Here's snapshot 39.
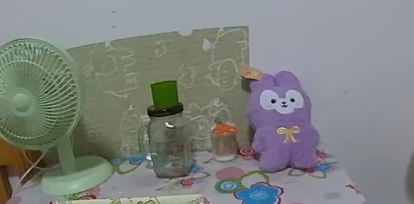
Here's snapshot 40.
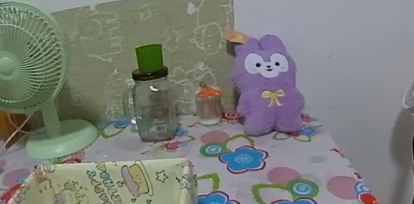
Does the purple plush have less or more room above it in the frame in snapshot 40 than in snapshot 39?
less
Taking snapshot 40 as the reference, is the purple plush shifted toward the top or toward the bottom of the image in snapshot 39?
toward the bottom
